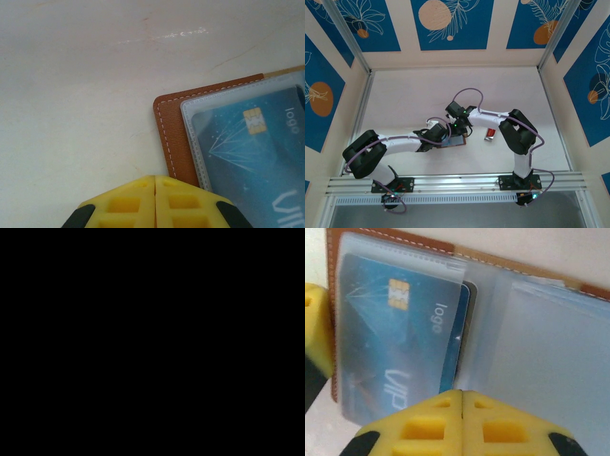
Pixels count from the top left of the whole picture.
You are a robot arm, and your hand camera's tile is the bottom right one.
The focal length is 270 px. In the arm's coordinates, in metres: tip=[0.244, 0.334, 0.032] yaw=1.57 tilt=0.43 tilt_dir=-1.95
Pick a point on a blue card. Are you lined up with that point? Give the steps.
Blue card: pixel (407, 329)
Where the gripper would land: (478, 381)
Error right in the image ≈ -0.026 m
Error up in the image ≈ 0.022 m
Image right, in the arm's axes = (cos(yaw), sin(yaw)) = (cos(1.57), sin(1.57)) = (0.001, 1.000)
Image up, in the arm's axes = (-sin(yaw), cos(yaw)) = (-1.000, 0.001)
Move = error right × image right + error up × image up = -0.026 × (0.001, 1.000) + 0.022 × (-1.000, 0.001) = (-0.022, -0.026) m
New position = tip + move = (0.244, 0.334) + (-0.022, -0.026) = (0.222, 0.308) m
Length of the move = √((-0.022)² + (-0.026)²) = 0.034 m
Lined up (within 0.02 m)? 0.034 ≥ 0.02, so no
